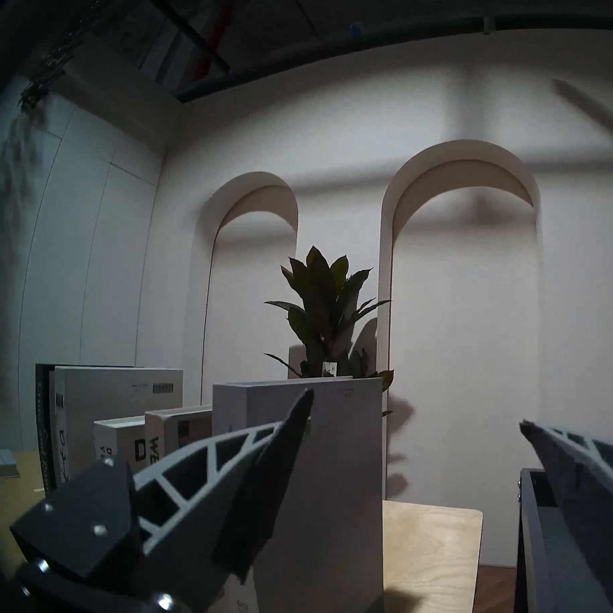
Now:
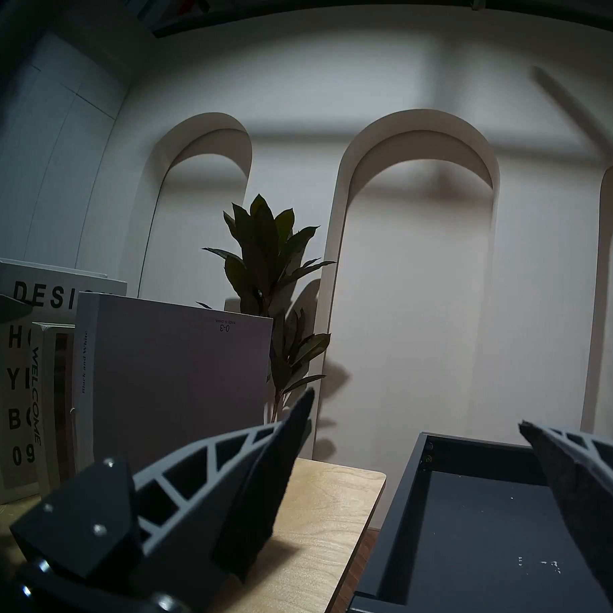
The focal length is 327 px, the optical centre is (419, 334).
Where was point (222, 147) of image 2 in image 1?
[267, 204]
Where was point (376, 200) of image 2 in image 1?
[419, 234]
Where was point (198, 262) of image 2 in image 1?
[261, 315]
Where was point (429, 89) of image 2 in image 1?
[456, 120]
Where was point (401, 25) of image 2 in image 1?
[418, 62]
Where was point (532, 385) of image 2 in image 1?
[604, 399]
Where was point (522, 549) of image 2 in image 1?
out of view
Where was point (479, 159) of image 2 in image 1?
[515, 179]
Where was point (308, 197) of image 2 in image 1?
[356, 242]
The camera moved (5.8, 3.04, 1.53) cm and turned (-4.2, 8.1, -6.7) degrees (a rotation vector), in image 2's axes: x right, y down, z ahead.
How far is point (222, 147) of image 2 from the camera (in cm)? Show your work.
In image 1: (267, 204)
Lens distortion: too large to triangulate
Estimated depth ≈ 181.9 cm
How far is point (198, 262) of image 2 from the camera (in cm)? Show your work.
In image 1: (261, 315)
Lens distortion: too large to triangulate
Estimated depth ≈ 178.8 cm
